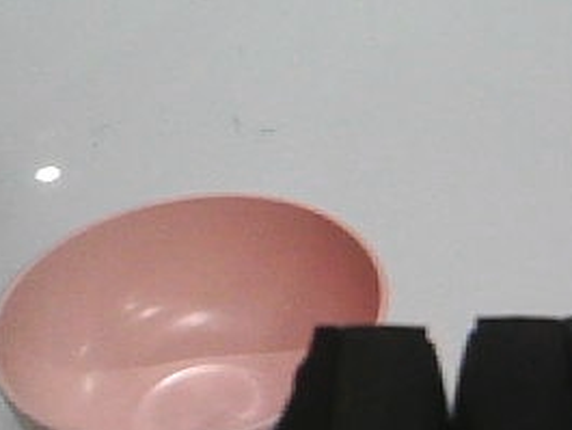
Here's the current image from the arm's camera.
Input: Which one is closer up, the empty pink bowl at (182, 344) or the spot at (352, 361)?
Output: spot at (352, 361)
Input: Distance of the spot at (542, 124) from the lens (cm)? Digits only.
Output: 58.1
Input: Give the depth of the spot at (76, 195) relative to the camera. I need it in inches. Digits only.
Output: 21.4
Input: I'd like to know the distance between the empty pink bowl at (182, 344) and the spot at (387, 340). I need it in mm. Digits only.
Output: 314
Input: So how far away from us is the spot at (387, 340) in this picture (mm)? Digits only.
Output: 114
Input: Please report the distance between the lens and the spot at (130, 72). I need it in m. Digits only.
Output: 0.659
